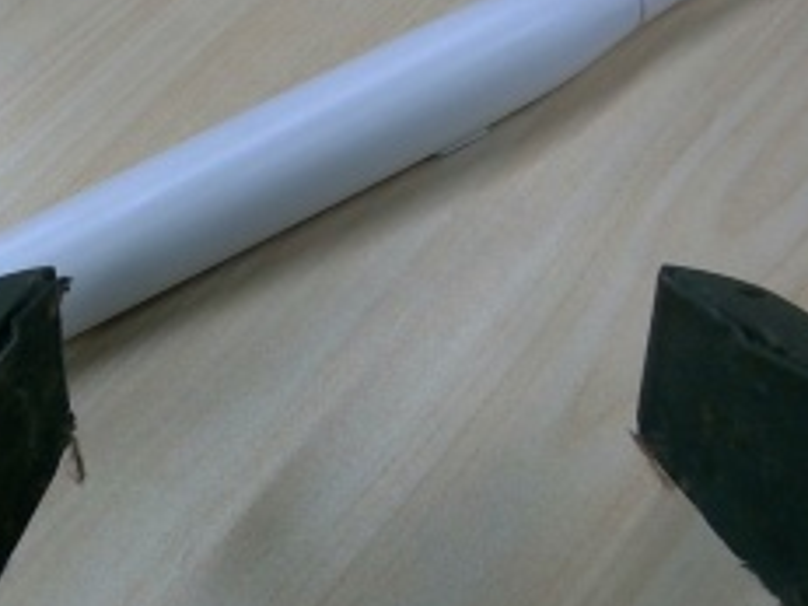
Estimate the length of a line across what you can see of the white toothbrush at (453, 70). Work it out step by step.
Physical size ≈ 2.4 cm
Edges: (430, 21), (482, 128)
Size in the image = √((482 - 430)² + (128 - 21)²) = 119 px
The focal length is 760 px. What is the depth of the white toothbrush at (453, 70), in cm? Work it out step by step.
Depth = focal length × physical size / size in the image = 760 × 2.4 / 119 = 15.3 cm
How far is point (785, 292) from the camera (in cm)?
13.3
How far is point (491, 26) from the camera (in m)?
0.152
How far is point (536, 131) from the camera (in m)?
0.160
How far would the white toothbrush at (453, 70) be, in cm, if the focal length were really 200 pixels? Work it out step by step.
Depth = focal length × physical size / size in the image = 200 × 2.4 / 119 = 4.0 cm
